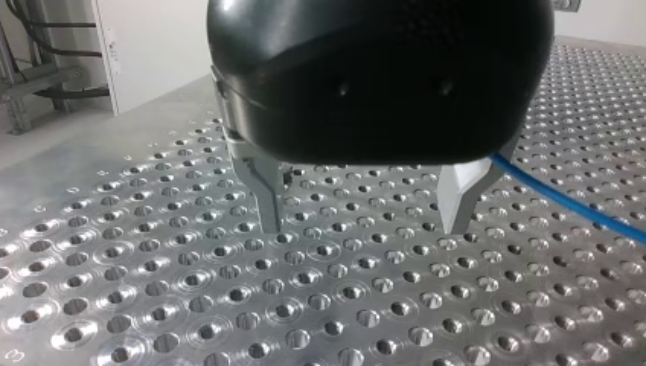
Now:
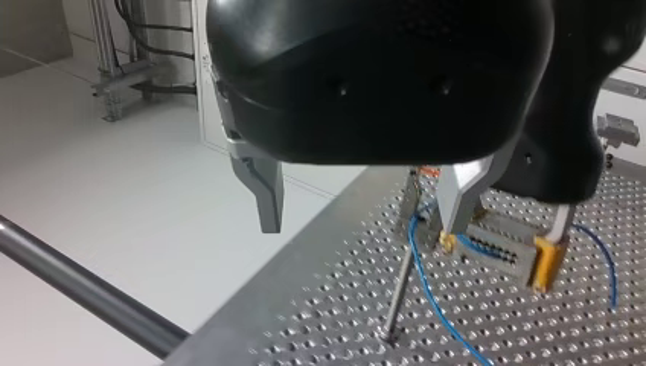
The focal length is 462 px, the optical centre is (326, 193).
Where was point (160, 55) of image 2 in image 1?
[68, 57]
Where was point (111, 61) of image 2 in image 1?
[9, 67]
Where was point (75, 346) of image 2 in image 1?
out of view
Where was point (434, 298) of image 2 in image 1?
hidden
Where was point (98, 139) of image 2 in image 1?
[2, 153]
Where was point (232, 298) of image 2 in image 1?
[30, 161]
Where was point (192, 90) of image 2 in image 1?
[108, 92]
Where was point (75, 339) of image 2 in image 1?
out of view
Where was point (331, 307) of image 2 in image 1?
[191, 161]
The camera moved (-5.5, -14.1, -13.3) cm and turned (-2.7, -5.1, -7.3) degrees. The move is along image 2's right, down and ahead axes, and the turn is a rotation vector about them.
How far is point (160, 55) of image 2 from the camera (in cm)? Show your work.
Match in image 1: (68, 57)
Lens distortion: small
With the camera's turn undone = (68, 57) rotated by (2.7, 5.1, 7.3) degrees = (136, 11)
Parallax in y = 11 - 55 = -44 px
Pixels from centre = 11 - 193 = -182 px
Depth = (focal length * move down - pixels from centre * move ahead) / parallax = (462 * (-14.1) - (-182) * (-13.3)) / (-44) = (-6514.2 - 2420.6) / (-44) = -8934.8 / (-44) = 203.1 cm
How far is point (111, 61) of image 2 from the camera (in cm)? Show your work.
Match in image 1: (9, 67)
Lens distortion: small
With the camera's turn undone = (9, 67) rotated by (2.7, 5.1, 7.3) degrees = (81, 15)
Parallax in y = 15 - 61 = -46 px
Pixels from centre = 15 - 193 = -178 px
Depth = (focal length * move down - pixels from centre * move ahead) / parallax = (462 * (-14.1) - (-178) * (-13.3)) / (-46) = (-6514.2 - 2367.4) / (-46) = -8881.6 / (-46) = 193.1 cm
